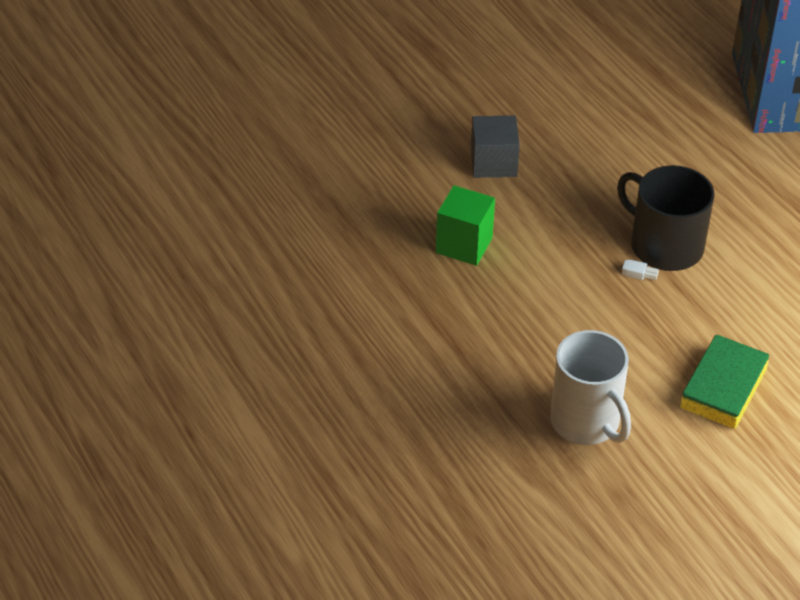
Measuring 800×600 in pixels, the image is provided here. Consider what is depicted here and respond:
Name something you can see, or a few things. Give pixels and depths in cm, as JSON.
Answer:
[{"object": "plug", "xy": [638, 270], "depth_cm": 217.3}]

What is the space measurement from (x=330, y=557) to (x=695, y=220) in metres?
0.589

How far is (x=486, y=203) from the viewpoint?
217.0 cm

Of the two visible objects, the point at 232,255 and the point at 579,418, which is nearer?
the point at 579,418

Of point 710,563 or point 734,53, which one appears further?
point 734,53

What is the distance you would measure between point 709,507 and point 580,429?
0.521 feet

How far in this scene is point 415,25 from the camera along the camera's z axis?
2499mm

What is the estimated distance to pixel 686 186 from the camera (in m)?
2.201

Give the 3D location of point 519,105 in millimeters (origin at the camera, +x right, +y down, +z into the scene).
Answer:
(154, -250, 2390)

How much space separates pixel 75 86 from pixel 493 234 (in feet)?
1.953

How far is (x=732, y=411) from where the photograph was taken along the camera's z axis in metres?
2.012

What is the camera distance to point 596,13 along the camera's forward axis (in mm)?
2520

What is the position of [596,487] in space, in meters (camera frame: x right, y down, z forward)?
(0.209, 0.199, 1.974)

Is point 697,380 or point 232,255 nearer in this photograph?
point 697,380

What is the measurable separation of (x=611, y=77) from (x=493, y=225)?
321mm

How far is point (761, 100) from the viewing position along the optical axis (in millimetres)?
2317

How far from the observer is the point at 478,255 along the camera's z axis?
2.186 metres

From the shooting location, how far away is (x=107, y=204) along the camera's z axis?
226.0 cm
